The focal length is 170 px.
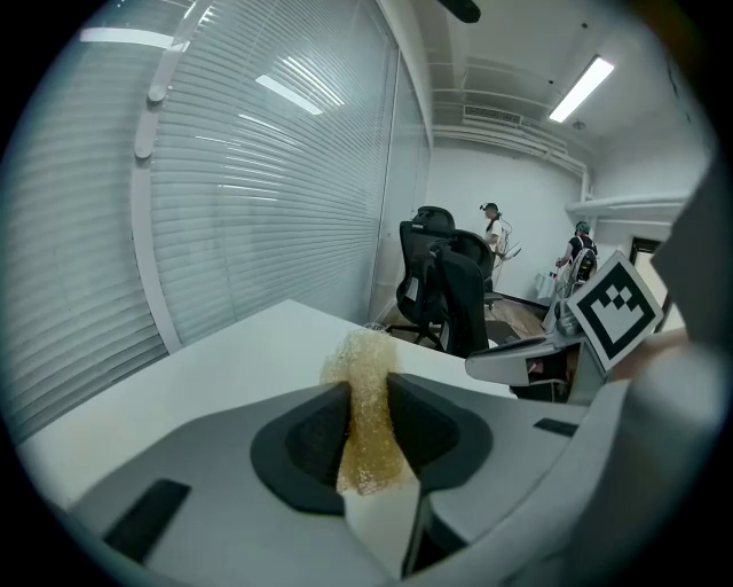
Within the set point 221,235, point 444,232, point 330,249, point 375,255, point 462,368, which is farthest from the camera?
point 375,255

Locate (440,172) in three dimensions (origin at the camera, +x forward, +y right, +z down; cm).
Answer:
(262.5, 139.4, -211.0)

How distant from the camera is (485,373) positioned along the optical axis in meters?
0.147

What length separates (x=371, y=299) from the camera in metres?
1.336

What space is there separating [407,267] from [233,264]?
1119mm

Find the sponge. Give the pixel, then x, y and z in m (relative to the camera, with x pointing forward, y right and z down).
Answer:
(368, 405), at (0.097, 0.003, 0.074)

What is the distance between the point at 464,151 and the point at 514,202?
4.204ft

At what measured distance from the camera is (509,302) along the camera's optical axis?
8.687ft

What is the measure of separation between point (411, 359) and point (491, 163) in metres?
3.790

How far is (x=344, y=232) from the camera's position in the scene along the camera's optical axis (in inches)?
29.49

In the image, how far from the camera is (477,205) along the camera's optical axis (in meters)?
2.565

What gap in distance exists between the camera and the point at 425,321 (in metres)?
1.149

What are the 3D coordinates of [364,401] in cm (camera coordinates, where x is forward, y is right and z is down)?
(9.8, 0.1, 7.2)

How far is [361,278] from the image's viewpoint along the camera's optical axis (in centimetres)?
106.5

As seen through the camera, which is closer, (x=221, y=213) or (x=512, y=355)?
(x=512, y=355)

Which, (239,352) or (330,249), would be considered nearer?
(239,352)

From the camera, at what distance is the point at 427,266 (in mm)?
1104

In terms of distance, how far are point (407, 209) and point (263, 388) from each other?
185.0cm
